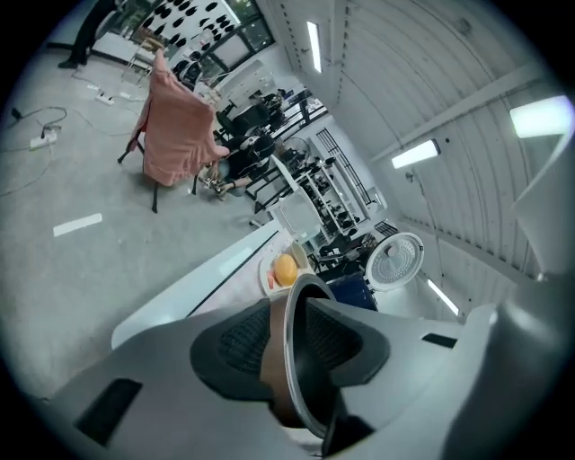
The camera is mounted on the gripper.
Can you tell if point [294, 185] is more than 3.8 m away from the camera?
Nope.
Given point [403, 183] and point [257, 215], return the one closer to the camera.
point [257, 215]
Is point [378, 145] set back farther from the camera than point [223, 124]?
Yep.
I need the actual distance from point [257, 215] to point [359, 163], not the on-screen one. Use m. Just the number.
3.8
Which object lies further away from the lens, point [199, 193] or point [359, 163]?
point [359, 163]
